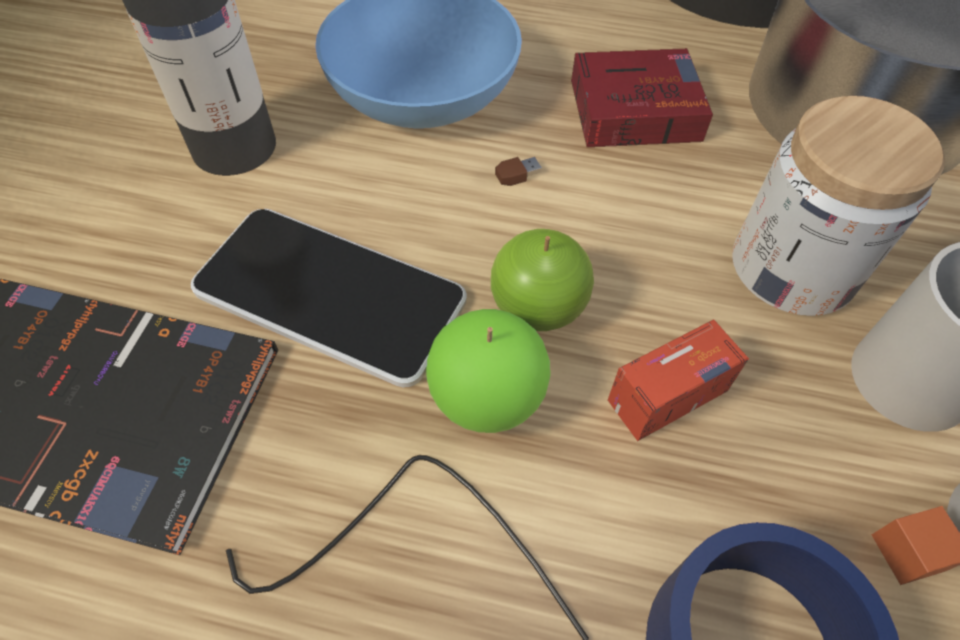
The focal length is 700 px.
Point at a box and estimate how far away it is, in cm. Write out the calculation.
Position in the image: (675, 379)
Edges: (615, 411), (736, 344)
Size in the image = √((736 - 615)² + (411 - 344)²) = 138 px
Physical size ≈ 7.3 cm
Distance = focal length · physical size / size in the image = 700 · 7.3 / 138 = 37.0 cm
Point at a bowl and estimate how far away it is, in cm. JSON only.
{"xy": [418, 57], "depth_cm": 55.6}
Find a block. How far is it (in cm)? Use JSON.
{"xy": [920, 545], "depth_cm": 32.7}
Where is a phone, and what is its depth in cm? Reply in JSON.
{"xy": [331, 295], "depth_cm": 42.4}
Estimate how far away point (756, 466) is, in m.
0.375
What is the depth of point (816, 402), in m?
0.397
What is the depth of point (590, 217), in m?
0.472
